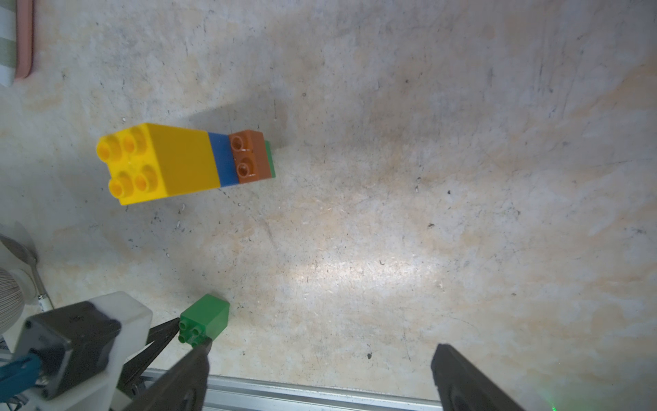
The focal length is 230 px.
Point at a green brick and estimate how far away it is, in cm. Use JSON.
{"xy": [204, 319], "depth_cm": 23.6}
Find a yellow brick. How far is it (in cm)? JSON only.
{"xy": [158, 159], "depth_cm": 10.8}
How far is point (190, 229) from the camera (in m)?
0.26
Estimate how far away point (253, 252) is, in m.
0.24
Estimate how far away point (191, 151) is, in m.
0.13
